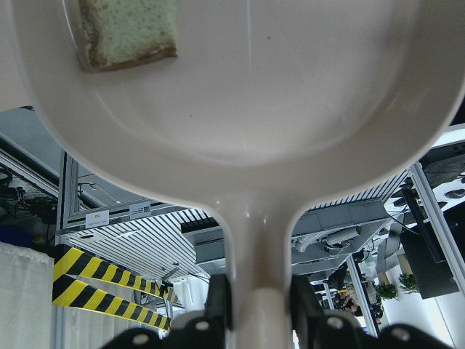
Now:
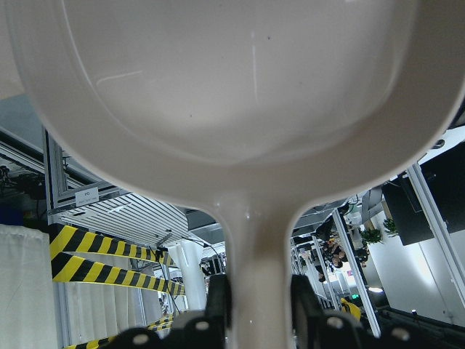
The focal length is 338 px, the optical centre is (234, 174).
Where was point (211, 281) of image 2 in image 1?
on the gripper
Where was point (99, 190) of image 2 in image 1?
[110, 213]
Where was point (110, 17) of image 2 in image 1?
out of view
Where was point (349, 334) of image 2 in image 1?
on the gripper
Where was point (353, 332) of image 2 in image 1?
on the gripper
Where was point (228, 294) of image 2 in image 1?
on the gripper
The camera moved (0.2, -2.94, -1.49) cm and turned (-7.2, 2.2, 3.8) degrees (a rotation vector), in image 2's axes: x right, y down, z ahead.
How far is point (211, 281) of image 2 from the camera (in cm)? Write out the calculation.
Match in image 1: it moves with the camera, so can't triangulate
Depth by eye ~ 14.9 cm
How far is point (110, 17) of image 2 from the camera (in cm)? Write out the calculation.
Match in image 1: out of view, so can't triangulate
Depth by eye ~ 18.4 cm
